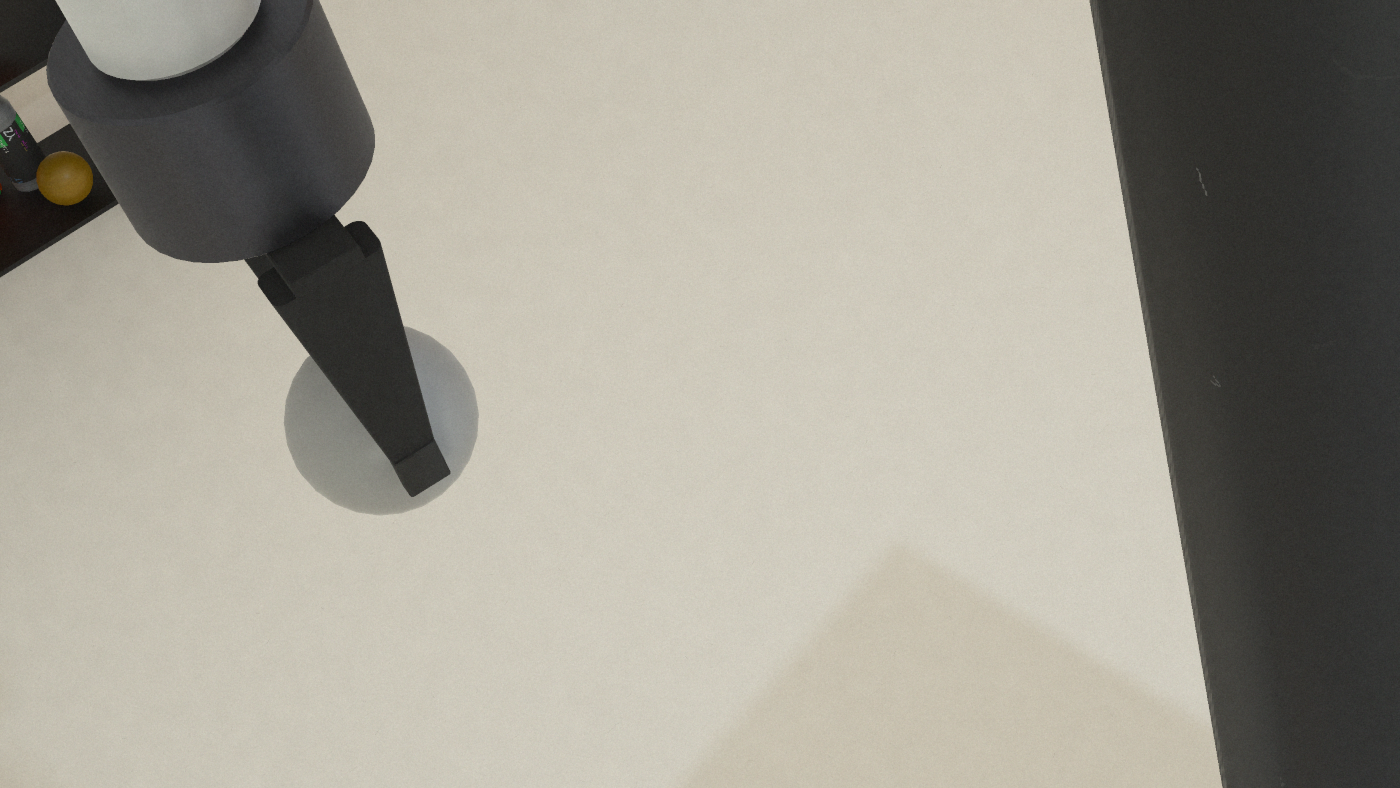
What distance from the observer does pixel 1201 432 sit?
0.238m

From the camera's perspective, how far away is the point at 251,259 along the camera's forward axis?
1.964 ft

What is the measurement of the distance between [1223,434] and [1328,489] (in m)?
0.015

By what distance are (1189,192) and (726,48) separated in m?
2.020

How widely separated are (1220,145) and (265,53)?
33.9 cm

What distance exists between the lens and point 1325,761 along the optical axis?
0.892 feet

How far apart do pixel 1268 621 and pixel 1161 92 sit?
9.2cm

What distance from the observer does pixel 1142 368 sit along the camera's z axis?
1.742m

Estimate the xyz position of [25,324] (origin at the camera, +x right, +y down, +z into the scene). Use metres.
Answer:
(-0.801, -0.083, 2.138)

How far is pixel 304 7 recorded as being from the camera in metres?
0.487

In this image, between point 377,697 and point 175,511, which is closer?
point 377,697

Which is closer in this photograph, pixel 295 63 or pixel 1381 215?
pixel 1381 215

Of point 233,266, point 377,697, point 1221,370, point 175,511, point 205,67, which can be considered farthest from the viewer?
point 233,266

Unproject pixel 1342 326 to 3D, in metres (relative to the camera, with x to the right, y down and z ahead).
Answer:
(0.071, -0.007, 0.200)

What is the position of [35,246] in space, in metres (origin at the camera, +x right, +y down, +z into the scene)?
(-0.818, -0.182, 2.217)

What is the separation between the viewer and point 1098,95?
1.993m

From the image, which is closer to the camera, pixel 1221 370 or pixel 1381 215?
pixel 1381 215

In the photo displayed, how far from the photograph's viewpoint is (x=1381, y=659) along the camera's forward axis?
243 millimetres

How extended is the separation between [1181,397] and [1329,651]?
44 millimetres

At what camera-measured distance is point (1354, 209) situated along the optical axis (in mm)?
186

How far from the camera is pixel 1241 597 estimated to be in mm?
257

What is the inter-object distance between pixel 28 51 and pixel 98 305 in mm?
305

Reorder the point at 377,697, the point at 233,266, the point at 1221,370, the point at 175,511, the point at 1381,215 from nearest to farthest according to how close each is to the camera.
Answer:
the point at 1381,215
the point at 1221,370
the point at 377,697
the point at 175,511
the point at 233,266
